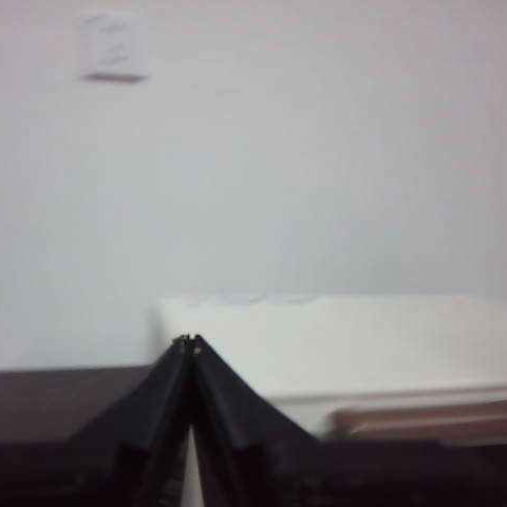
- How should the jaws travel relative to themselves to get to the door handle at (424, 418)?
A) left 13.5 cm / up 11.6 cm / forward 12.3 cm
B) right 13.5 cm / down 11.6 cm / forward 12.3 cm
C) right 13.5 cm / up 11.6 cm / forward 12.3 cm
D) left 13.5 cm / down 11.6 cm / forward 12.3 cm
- B
